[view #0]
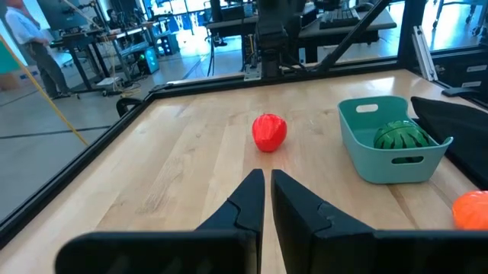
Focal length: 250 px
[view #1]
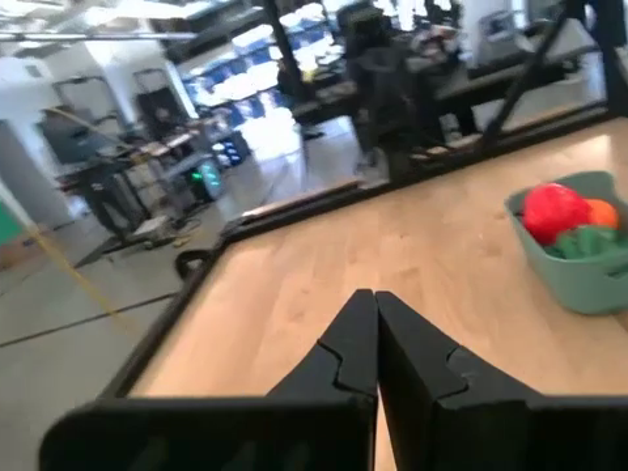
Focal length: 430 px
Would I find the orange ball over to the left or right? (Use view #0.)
right
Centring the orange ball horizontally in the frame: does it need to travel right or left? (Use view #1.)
left
